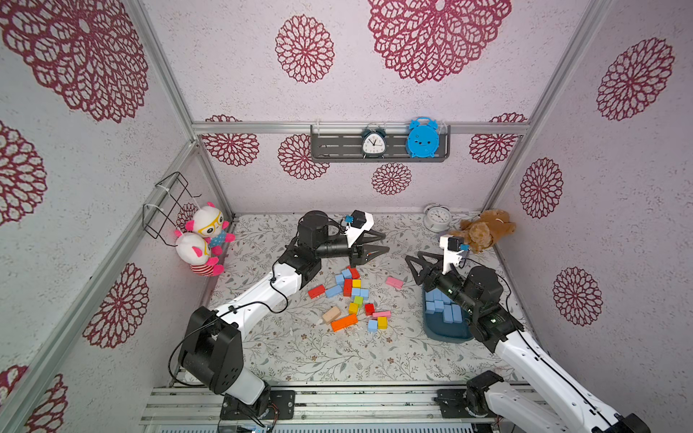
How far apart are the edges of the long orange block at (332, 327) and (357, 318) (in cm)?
9.1
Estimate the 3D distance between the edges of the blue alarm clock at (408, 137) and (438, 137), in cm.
10.2
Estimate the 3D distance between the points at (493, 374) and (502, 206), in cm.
75.9
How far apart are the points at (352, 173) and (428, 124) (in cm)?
35.5
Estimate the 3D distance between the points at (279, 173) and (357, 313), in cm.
64.2
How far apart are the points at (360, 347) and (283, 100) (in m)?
0.847
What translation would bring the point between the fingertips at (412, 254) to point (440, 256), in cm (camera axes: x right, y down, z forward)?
6.5, 0.4, -2.7
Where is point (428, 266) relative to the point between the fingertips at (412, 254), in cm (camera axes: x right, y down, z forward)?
1.7, 2.4, -8.7
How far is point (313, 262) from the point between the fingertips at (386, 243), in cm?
20.1
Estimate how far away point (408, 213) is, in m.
1.265
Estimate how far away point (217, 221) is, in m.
0.971
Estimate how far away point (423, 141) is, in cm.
91.6
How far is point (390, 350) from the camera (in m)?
0.854
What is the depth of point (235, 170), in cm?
109.6
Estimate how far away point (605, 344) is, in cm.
69.6
